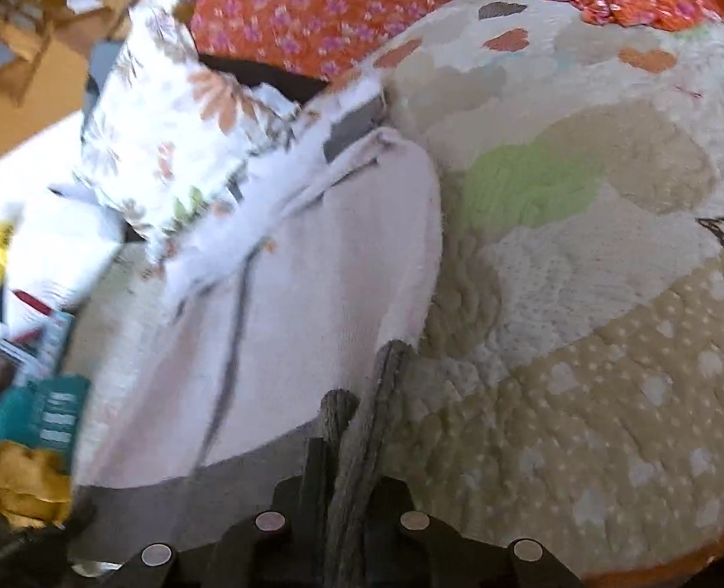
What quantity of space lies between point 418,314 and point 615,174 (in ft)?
0.502

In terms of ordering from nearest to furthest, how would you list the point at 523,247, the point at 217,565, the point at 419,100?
the point at 217,565
the point at 523,247
the point at 419,100

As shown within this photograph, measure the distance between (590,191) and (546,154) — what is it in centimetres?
5.2

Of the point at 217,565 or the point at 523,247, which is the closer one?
the point at 217,565

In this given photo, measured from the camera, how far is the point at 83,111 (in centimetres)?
63.0

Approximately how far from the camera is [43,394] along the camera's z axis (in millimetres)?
579

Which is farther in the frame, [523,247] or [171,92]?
[171,92]

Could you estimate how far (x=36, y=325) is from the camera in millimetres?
713

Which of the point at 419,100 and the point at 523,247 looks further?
the point at 419,100

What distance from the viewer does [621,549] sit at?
0.084m

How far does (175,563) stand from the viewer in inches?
2.09

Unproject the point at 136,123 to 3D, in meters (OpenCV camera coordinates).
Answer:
(-0.411, -0.343, 0.551)

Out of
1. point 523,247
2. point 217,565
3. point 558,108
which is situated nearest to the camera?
point 217,565

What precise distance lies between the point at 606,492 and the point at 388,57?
0.561 meters

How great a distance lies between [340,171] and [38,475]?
71.7 cm

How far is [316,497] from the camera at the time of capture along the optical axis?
0.081 m

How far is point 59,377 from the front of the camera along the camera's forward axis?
60.5 centimetres

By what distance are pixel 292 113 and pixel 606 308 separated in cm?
57.0

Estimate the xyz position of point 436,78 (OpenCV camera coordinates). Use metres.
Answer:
(0.087, -0.247, 0.361)

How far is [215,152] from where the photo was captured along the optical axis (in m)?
0.579

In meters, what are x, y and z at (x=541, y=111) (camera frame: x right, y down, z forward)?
(0.141, -0.148, 0.240)

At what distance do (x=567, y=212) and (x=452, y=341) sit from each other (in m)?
0.099

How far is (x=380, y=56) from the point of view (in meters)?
0.495
